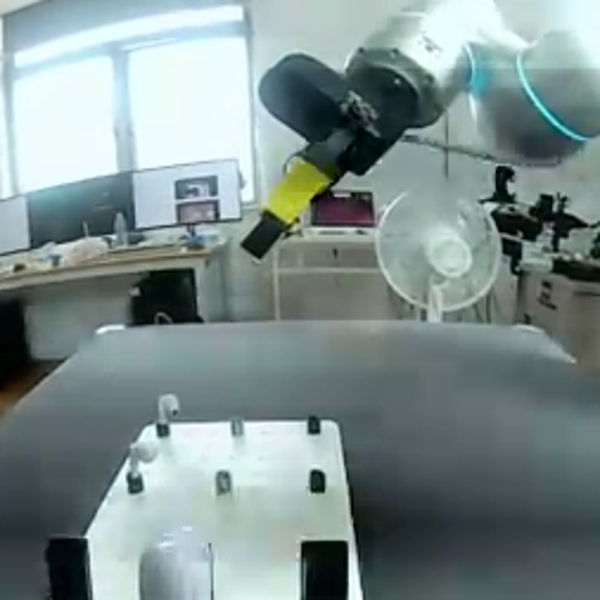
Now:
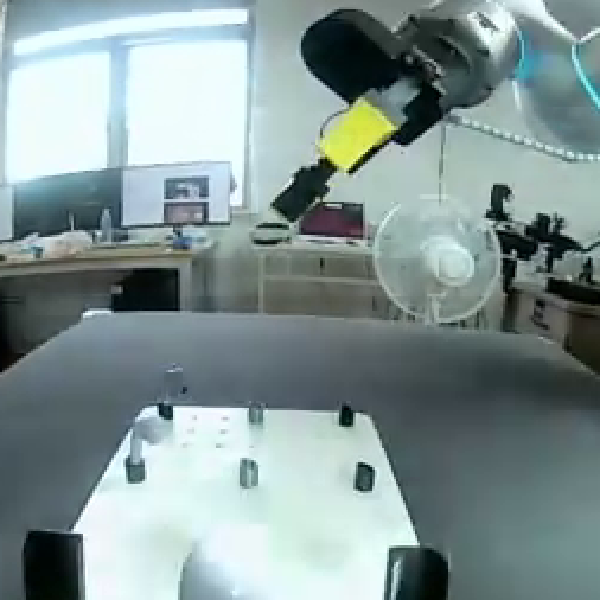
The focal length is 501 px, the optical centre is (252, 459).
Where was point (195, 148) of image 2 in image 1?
[202, 147]
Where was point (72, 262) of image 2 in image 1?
[89, 267]
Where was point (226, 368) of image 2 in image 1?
[224, 380]
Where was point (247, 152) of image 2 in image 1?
[254, 148]
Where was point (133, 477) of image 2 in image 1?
[134, 489]
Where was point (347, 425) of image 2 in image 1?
[315, 433]
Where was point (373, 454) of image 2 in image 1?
[332, 459]
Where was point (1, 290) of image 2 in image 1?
[22, 297]
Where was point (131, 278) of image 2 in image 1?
[148, 280]
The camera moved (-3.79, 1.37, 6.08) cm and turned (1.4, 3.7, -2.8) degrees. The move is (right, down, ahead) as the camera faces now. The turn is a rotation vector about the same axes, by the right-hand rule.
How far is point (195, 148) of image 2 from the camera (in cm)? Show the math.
In image 1: (202, 147)
Lens distortion: too large to triangulate
Depth by eye ≈ 247.2 cm
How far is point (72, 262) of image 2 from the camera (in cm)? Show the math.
In image 1: (89, 267)
Lens distortion: too large to triangulate
Depth by eye ≈ 198.7 cm
